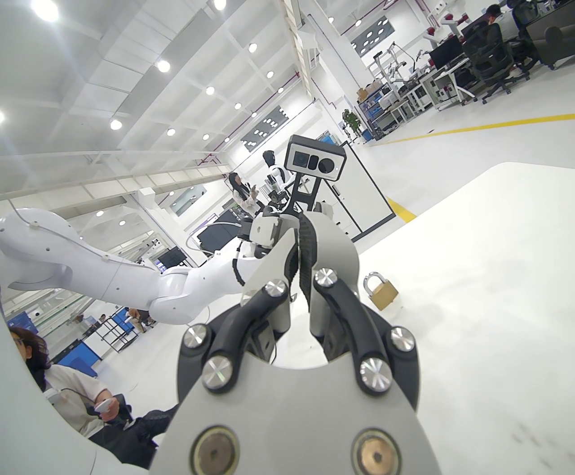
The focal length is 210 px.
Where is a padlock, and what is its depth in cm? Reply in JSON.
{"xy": [382, 296], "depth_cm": 35.7}
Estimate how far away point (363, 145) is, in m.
6.197
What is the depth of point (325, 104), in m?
5.787
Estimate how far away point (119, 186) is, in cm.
437.1
